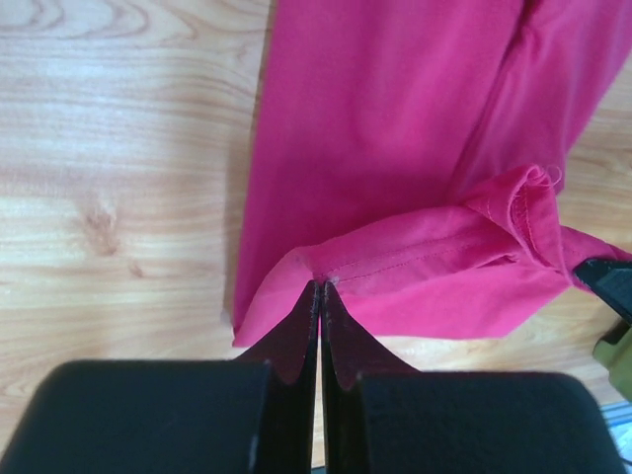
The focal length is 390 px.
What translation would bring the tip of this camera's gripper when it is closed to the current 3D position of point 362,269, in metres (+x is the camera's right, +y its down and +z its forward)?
(0.018, -0.008, 0.014)

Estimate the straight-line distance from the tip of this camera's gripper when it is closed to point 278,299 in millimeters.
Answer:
58

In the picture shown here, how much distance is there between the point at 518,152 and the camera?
23.3 cm

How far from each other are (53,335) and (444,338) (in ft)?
0.87

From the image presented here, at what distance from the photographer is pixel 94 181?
17.9 cm

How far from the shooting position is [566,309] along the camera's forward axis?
381mm

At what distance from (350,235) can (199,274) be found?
0.10m

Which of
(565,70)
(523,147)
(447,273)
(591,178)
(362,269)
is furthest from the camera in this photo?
(591,178)

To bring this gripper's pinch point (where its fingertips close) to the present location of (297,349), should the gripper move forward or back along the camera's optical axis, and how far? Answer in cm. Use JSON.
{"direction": "back", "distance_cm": 6.6}

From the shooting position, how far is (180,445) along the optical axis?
0.096ft

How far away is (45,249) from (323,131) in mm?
150

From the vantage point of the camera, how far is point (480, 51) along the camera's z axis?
0.19 meters

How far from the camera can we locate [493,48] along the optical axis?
0.628ft

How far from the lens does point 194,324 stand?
24.5cm

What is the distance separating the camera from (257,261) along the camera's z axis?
0.749 feet

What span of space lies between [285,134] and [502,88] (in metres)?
0.12

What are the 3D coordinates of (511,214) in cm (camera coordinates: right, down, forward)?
(9.3, -1.2, 18.9)

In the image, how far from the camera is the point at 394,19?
0.565ft

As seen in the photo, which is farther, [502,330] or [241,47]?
[502,330]

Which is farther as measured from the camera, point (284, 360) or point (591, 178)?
point (591, 178)

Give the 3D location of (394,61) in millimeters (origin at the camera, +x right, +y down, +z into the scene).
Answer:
(34, -84, 182)

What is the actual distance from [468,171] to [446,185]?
0.01 meters

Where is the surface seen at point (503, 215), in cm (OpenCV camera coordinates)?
(8.6, -1.1, 18.3)

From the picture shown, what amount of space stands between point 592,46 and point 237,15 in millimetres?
188

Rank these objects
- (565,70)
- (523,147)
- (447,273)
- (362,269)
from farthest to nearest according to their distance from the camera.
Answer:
(523,147) → (565,70) → (447,273) → (362,269)

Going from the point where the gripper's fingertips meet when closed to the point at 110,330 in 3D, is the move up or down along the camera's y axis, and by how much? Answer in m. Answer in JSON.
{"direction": "down", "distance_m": 0.033}
